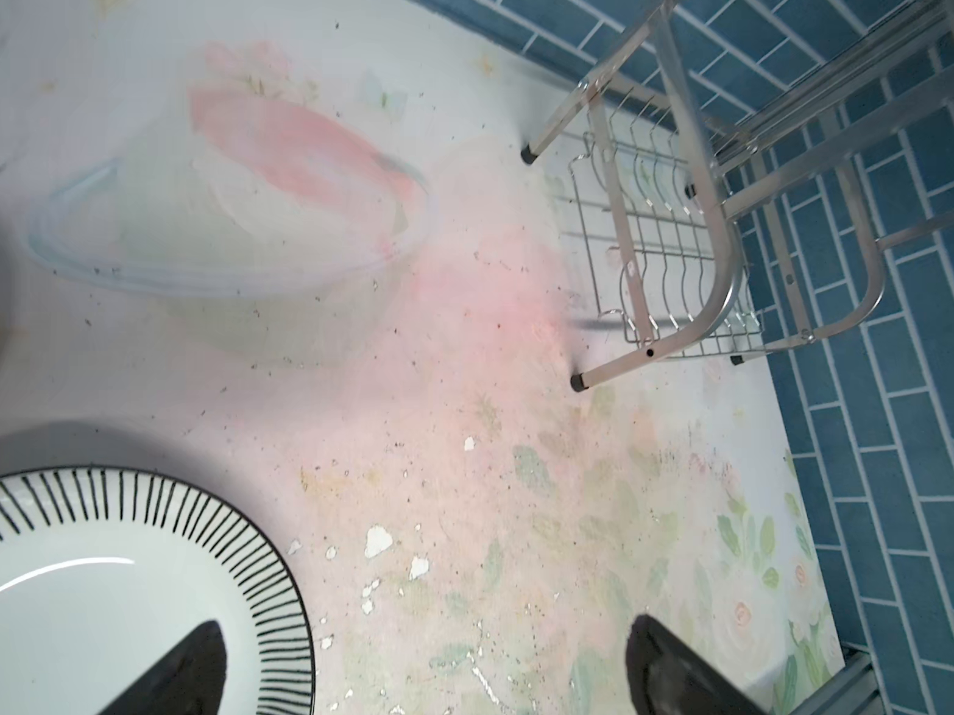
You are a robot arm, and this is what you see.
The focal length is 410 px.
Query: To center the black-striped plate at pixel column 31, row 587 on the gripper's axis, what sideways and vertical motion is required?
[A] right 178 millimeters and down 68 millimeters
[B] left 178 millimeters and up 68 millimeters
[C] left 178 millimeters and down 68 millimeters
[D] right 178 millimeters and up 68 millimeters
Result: [C]
